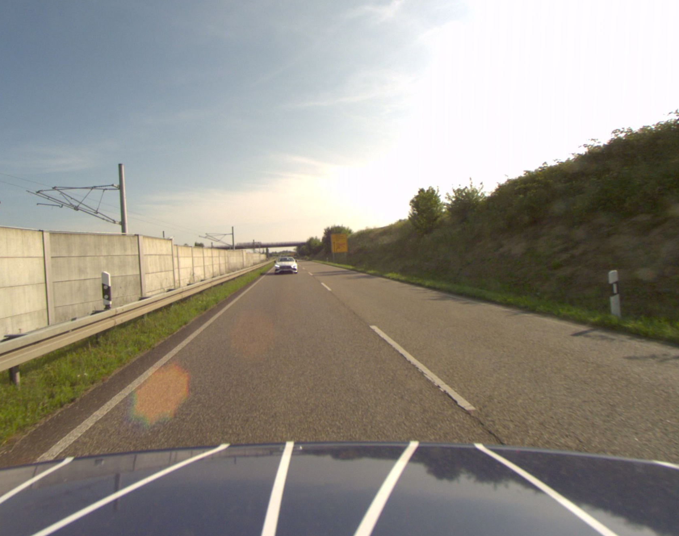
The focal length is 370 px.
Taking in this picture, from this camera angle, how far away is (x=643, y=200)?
1373 centimetres

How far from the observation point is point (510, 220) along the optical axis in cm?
1974

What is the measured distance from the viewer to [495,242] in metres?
21.1

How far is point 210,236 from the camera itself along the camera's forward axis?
208 feet

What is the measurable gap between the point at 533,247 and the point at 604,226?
281 centimetres

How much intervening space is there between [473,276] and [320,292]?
7826mm

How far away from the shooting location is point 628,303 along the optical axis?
33.8ft

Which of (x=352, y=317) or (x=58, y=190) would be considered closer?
(x=352, y=317)

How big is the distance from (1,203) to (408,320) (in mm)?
26770

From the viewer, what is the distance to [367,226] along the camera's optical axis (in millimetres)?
76113

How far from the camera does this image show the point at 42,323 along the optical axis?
12.5 meters

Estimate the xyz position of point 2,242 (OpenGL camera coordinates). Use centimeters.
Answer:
(-1120, 81, -1070)

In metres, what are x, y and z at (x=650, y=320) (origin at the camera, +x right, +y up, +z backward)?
(6.84, -1.17, -9.37)

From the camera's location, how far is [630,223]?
1401 cm

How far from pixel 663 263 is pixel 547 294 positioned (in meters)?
3.05

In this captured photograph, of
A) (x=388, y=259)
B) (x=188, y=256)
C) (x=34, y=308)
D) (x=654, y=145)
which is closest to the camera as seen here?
(x=34, y=308)

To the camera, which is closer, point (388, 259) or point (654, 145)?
point (654, 145)

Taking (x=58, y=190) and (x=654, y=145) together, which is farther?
(x=58, y=190)

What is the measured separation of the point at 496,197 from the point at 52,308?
26.4 metres

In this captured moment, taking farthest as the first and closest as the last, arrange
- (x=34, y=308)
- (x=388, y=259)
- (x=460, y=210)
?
(x=388, y=259) > (x=460, y=210) > (x=34, y=308)

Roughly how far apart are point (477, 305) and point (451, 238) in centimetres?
1607

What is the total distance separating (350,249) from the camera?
220 ft

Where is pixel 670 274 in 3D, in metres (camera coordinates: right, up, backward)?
(7.96, -0.14, -10.26)
